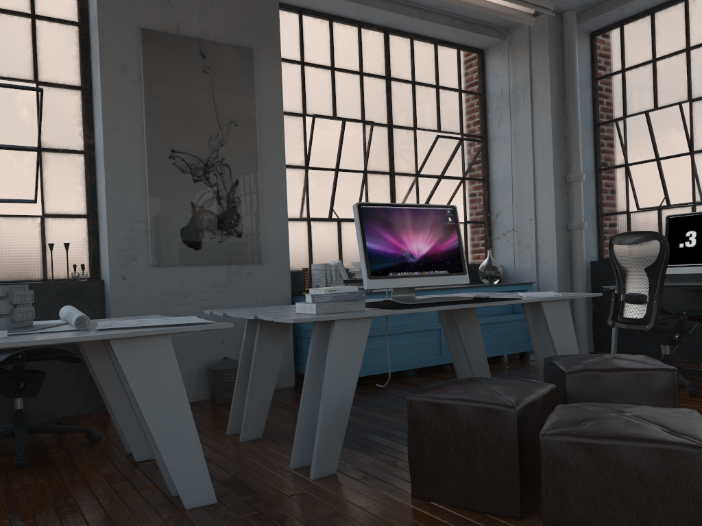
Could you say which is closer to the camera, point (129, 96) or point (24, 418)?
point (24, 418)

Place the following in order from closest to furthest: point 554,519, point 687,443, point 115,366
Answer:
point 687,443 → point 554,519 → point 115,366

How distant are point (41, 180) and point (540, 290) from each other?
4393 mm

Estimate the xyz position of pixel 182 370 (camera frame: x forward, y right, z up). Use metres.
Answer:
(4.32, -1.20, -0.65)

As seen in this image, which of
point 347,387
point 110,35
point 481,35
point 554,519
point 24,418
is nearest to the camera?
point 554,519

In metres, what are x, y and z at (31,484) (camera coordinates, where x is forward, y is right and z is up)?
(2.67, -1.41, -0.90)

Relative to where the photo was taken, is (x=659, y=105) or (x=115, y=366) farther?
(x=659, y=105)

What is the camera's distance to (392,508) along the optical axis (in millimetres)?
2237

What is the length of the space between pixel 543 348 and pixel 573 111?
3.03 m

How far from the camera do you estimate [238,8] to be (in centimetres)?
459

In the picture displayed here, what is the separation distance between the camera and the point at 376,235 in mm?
3287

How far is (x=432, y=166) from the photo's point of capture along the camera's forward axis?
5911 millimetres

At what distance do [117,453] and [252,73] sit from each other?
2.92 m

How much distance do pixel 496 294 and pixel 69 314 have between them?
2.61 m

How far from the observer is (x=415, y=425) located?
91.1 inches

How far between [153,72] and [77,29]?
2.09 ft

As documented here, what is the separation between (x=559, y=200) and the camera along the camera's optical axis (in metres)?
5.76

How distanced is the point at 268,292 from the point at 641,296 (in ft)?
8.74

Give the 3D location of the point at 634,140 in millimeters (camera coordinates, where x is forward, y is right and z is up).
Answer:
(5655, 2638, 1303)

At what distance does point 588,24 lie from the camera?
584 cm

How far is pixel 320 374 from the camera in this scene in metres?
2.82

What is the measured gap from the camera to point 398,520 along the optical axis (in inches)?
83.5

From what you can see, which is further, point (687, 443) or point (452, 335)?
point (452, 335)
